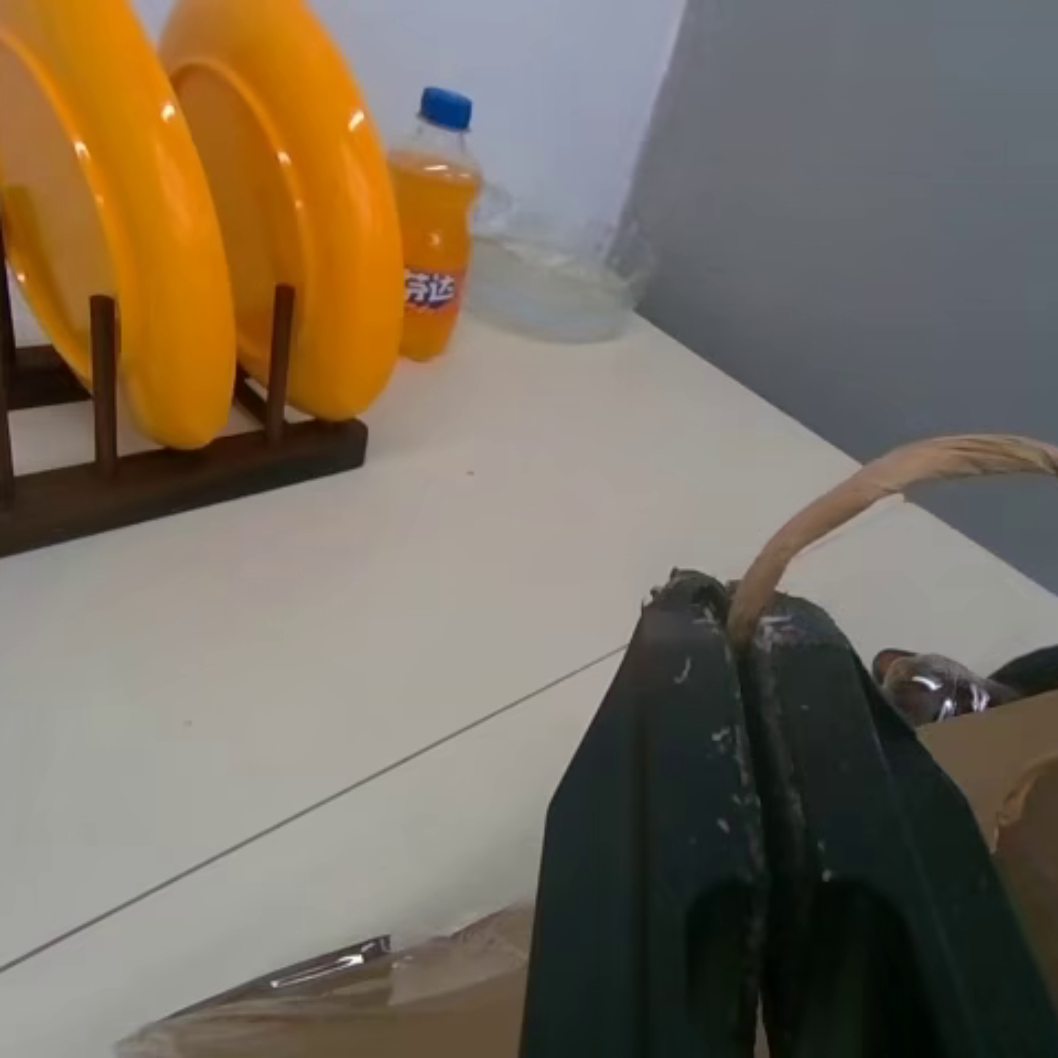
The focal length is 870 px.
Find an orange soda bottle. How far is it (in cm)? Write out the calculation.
Location: (435, 221)
Edges: (429, 86), (447, 344)
Apparent span = sqrt((447 - 429)^2 + (344 - 86)^2) = 259 px
Actual span: about 14.7 cm
Distance from the camera = focal length * actual span / apparent span = 870 * 14.7 / 259 = 49.4 cm
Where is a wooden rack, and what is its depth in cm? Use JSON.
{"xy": [124, 472], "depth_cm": 34.8}
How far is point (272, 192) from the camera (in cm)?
33.6
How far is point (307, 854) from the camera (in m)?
0.267
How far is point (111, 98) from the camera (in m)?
0.271
